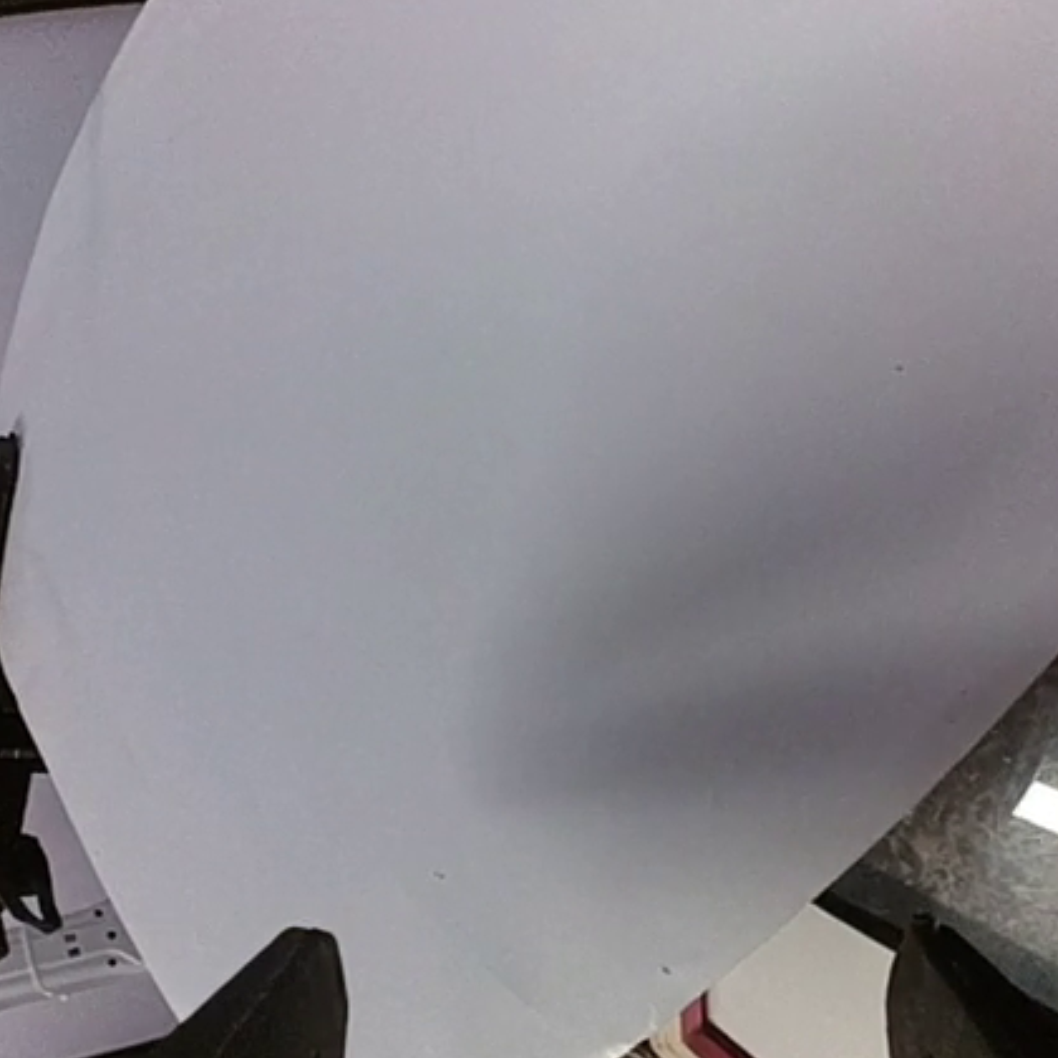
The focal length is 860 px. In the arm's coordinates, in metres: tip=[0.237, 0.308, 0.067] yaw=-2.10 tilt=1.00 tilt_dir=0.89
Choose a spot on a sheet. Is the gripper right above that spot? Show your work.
Sheet: at (595, 389)
Where the gripper would land: (929, 813)
Offset right in the picture ≈ -0.031 m
Offset up in the picture ≈ 0.063 m
Picture right, in the arm's axes = (cos(yaw), sin(yaw)) = (cos(-2.10), sin(-2.10)) = (-0.505, -0.863)
Picture up, in the arm's axes = (-sin(yaw), cos(yaw)) = (0.863, -0.505)
Move = offset right · picture right + offset up · picture up = -0.031 · (-0.505, -0.863) + 0.063 · (0.863, -0.505) = (0.070, -0.005) m
Target = tip + move = (0.237, 0.308) + (0.070, -0.005) = (0.307, 0.303) m
Length of the move = √(0.070² + (-0.005)²) = 0.070 m
Lined up (within 0.02 m)? 0.070 ≥ 0.02, so no
